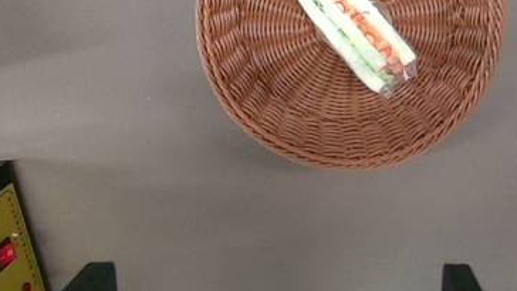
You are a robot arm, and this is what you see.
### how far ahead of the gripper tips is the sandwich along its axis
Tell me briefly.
Looks like 0.336 metres.

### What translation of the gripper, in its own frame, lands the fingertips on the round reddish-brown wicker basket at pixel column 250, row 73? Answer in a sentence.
Move 0.063 metres to the left, 0.007 metres up and 0.417 metres forward.

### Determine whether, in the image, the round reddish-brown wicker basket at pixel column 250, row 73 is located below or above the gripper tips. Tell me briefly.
The round reddish-brown wicker basket at pixel column 250, row 73 appears above the gripper tips in the image.

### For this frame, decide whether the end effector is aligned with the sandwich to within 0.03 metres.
Nope.

